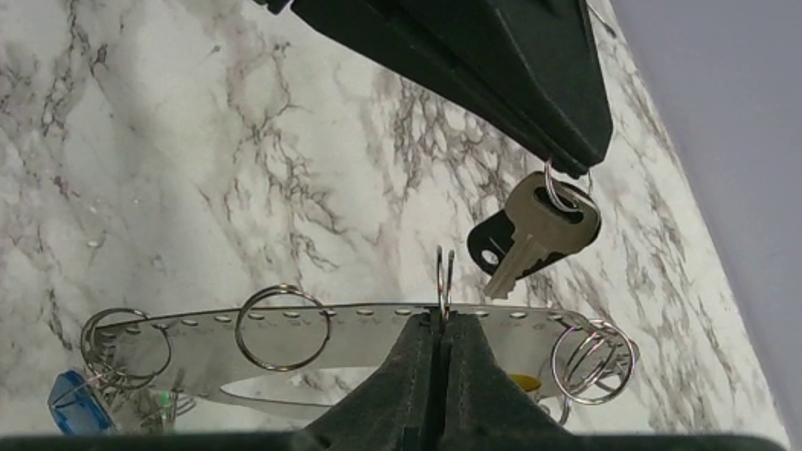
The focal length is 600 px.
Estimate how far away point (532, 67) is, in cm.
13.3
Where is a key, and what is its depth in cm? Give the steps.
Pixel: (538, 236)
Opposite edges: (508, 199), (548, 262)
Apparent span = √((548 - 508)² + (262 - 199)²) = 75 px
Physical span ≈ 2.1 cm
Depth = focal length × physical span / apparent span = 600 × 2.1 / 75 = 16.8 cm
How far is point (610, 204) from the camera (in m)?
0.598
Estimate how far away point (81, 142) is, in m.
0.312
